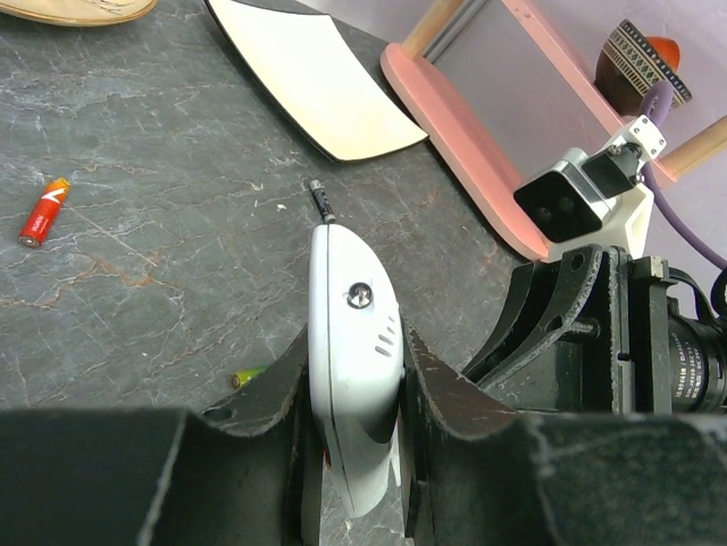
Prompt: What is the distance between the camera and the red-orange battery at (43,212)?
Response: 229 mm

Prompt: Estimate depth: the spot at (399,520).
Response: 276 mm

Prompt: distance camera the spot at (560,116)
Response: 709 mm

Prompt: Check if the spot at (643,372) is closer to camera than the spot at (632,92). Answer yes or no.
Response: yes

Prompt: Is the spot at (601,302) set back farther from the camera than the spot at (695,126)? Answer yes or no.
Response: no

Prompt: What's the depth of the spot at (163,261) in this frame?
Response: 268 mm

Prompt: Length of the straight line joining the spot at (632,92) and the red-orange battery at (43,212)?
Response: 531 mm

